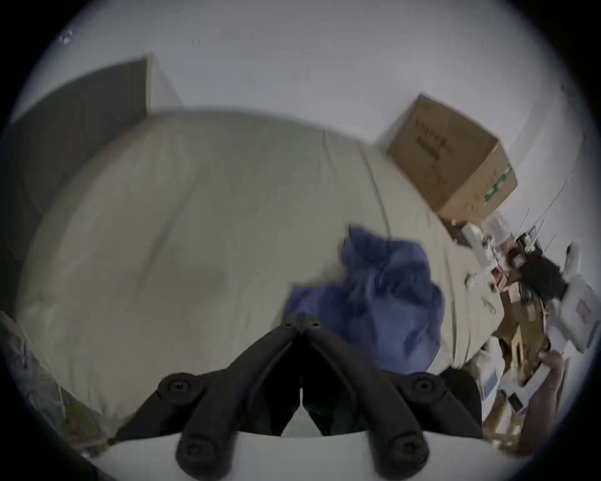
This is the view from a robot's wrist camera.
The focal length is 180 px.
Please tell me whether the spot at (310, 166) or the spot at (398, 148) is farther from the camera. Tell me briefly.
I'd go with the spot at (398, 148).
Please tell me whether the spot at (424, 194) or the spot at (446, 232) is farther from the camera. Tell me briefly.
I'd go with the spot at (424, 194).
Please tell me whether the spot at (344, 360) or the spot at (211, 233) is farther from the camera. Tell me briefly.
I'd go with the spot at (211, 233).
Tell me how far into the scene the spot at (371, 107) sits, measured from the camera. Tell me briefly.
It's 30.9 inches away.
Next, the distance between the spot at (398, 148) and the spot at (371, 107). Tell me briefly.
It's about 12.2 inches.
